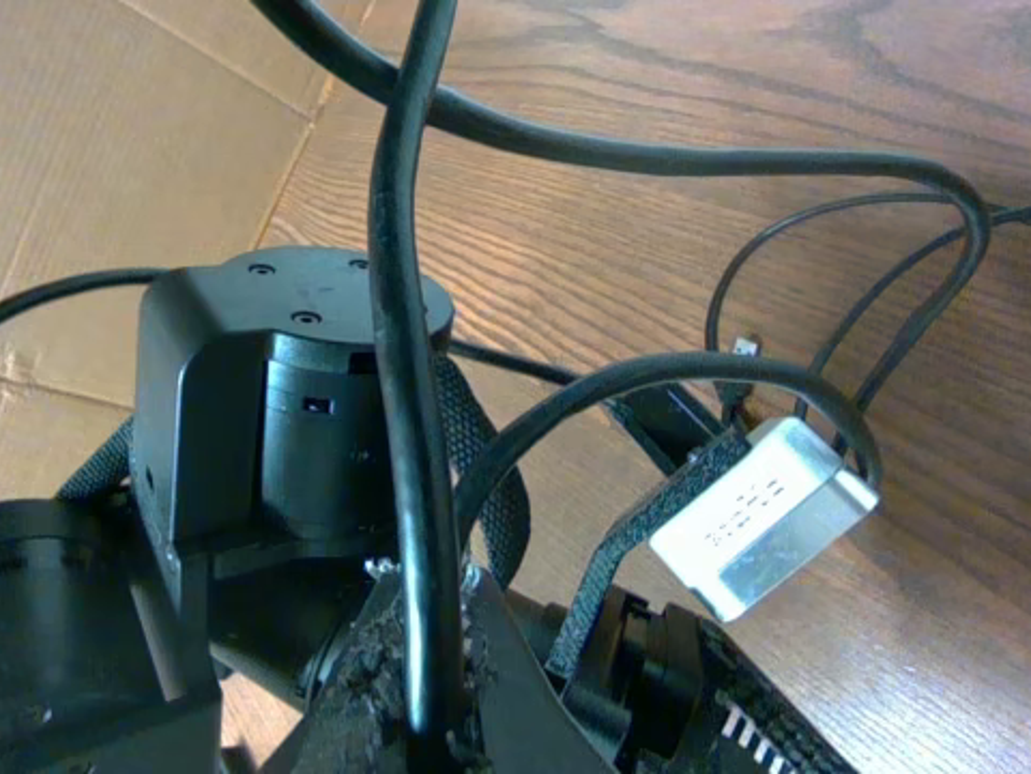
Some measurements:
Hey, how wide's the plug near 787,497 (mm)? 23
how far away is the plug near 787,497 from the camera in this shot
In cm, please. 14.4
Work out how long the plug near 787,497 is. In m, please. 0.041
